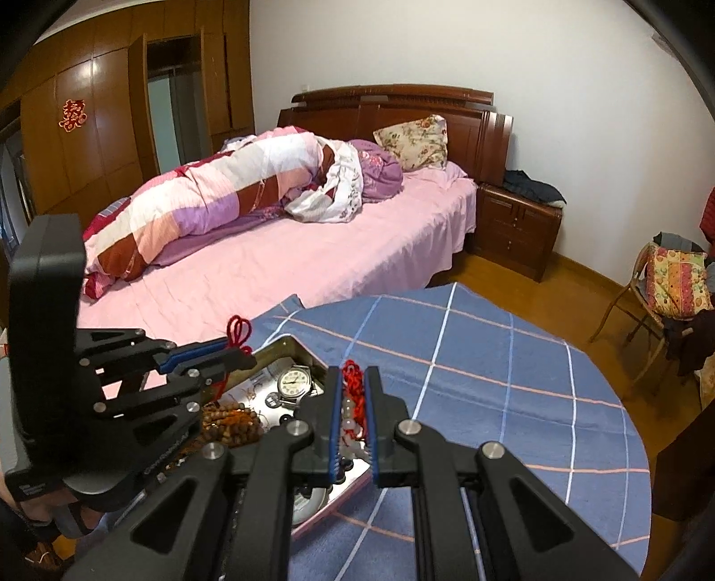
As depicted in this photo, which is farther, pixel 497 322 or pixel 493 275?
pixel 493 275

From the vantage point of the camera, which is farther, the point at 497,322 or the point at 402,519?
the point at 497,322

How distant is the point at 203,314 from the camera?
22.30 inches

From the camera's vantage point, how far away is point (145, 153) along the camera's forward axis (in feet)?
5.352

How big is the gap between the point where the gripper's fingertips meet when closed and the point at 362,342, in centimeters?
17.6

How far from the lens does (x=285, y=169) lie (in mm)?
851

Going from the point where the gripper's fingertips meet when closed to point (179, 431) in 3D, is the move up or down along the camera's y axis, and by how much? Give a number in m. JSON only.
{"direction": "down", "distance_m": 0.020}

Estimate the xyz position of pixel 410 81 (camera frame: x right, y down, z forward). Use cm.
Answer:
(44.3, -160.8, 144.1)

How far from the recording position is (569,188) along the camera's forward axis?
1226 millimetres

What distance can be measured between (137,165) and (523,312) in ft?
10.389

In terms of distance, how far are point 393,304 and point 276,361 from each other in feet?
0.533

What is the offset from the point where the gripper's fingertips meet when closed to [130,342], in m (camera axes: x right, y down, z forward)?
(-0.140, -0.013, 0.003)

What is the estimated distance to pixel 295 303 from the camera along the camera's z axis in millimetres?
579

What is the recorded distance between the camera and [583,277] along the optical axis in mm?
1419

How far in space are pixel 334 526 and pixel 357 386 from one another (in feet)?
0.490

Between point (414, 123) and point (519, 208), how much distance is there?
80.8cm

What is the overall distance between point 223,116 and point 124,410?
3131 mm

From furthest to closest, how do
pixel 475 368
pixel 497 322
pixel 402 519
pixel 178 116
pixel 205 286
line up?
pixel 178 116 > pixel 205 286 > pixel 497 322 > pixel 475 368 > pixel 402 519

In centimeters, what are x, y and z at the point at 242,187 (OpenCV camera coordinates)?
(-34.7, -38.9, 79.2)

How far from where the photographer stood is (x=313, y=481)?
0.065m

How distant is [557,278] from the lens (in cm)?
140.1

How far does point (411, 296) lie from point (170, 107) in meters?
3.759

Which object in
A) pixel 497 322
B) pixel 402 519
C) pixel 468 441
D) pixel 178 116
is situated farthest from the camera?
pixel 178 116

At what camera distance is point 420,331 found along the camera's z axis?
31.2 centimetres

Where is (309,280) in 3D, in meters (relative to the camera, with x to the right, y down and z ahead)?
(-0.096, -0.060, 0.659)

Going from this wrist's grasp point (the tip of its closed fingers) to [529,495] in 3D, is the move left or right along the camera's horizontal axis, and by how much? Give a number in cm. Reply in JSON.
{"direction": "right", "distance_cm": 4.4}
